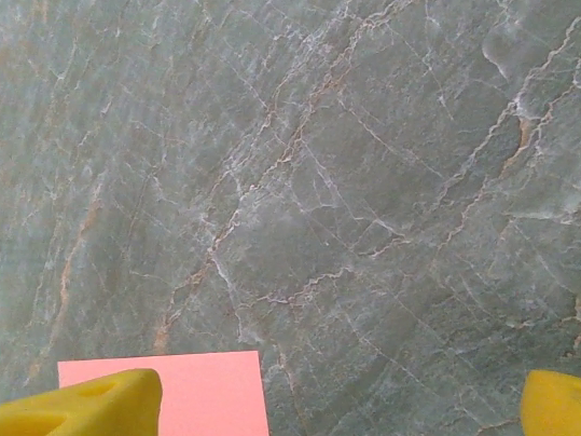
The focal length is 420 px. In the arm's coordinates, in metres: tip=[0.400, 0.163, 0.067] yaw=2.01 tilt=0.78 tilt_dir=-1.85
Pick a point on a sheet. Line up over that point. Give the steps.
Sheet: pixel (213, 425)
Going straight down, the gripper lands at: (435, 346)
Offset right in the picture ~ -0.106 m
Offset up in the picture ~ -0.050 m
Picture right, in the arm's axes = (cos(yaw), sin(yaw)) = (cos(2.01), sin(2.01)) = (-0.425, 0.905)
Picture up, in the arm's axes = (-sin(yaw), cos(yaw)) = (-0.905, -0.425)
Move = offset right * picture right + offset up * picture up = -0.106 * (-0.425, 0.905) + (-0.050) * (-0.905, -0.425) = (0.090, -0.075) m
Target = tip + move = (0.400, 0.163) + (0.090, -0.075) = (0.490, 0.088) m
Distance to move = sqrt(0.090**2 + (-0.075)**2) = 0.117 m
Lined up already (within 0.02 m)? 0.117 >= 0.02, so no
